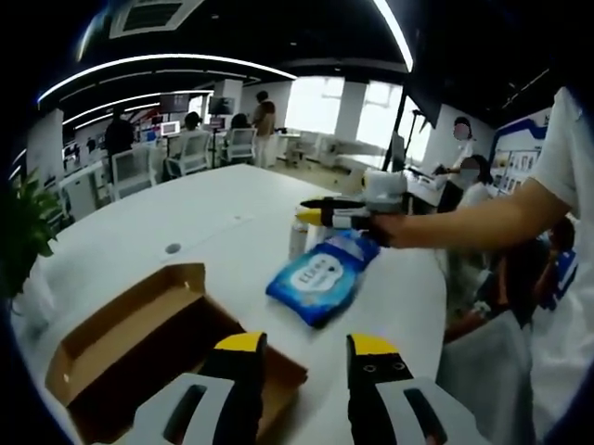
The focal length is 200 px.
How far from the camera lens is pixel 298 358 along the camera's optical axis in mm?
254

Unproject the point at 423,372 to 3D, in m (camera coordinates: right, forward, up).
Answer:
(0.199, 0.236, -0.218)

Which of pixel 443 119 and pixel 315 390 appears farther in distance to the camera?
pixel 443 119

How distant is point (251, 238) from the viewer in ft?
1.58

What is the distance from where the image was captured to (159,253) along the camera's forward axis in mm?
374

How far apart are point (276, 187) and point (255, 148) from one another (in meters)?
2.92

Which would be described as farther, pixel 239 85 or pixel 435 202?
pixel 239 85

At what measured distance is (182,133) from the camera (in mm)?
1809

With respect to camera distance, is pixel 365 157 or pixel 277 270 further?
pixel 365 157

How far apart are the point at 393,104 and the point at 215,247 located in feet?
15.82

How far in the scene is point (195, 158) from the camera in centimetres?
208.5

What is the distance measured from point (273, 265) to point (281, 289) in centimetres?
10.8

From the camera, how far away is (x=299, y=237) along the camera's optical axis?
39.3 centimetres

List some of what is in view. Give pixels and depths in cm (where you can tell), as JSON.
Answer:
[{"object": "white table", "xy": [186, 213], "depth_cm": 54.0}, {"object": "blue soft pack", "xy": [320, 276], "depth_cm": 34.4}, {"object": "cardboard shoe box", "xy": [139, 343]}]

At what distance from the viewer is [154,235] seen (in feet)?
1.39

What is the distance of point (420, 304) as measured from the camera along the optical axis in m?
0.37

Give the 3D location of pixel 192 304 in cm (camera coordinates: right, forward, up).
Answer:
(-14.2, 20.7, -7.6)

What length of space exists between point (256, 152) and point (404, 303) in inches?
141.43
